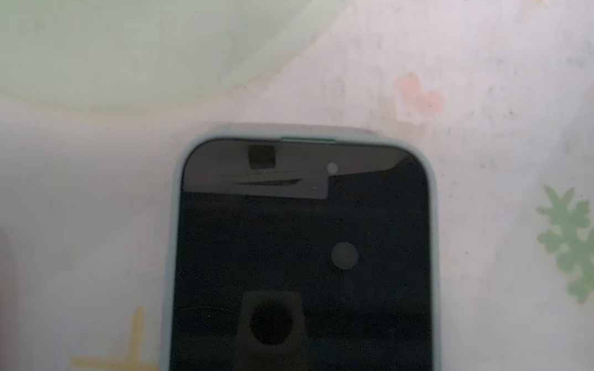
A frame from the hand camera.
Q1. what is distance of the spot at pixel (167, 27) to the camera
Report lengths in mm. Tell me briefly.
A1. Approximately 127 mm.

Q2. Checking: how far is the spot at pixel (436, 333) from my camera right now? Report lengths in mm. Tell me briefly.
A2. Depth: 98 mm.

Q3. Can you tell how far the spot at pixel (161, 355) is from the camera? Report lengths in mm. Tell me briefly.
A3. Somewhere near 94 mm.

Q4. What's the depth of the spot at pixel (556, 197) in this frame? Report lengths in mm. Tell me briefly.
A4. Close to 120 mm.

Q5. I want to know how far the spot at pixel (511, 354) is from the camera. Report lengths in mm. Tell me briefly.
A5. Estimated at 103 mm.

Q6. Report the depth value at the spot at pixel (27, 196). Report lengths in mm. Tell me briefly.
A6. Maybe 107 mm.

Q7. From this vantage point, how far off is the spot at pixel (180, 163)? Report lengths in mm. Tell me briefly.
A7. Looks like 110 mm.

Q8. In three-dimensional space, how far apart are the spot at pixel (161, 355) and the spot at pixel (180, 163)? Report lengths in mm. Tell me briefly.
A8. Just about 51 mm.

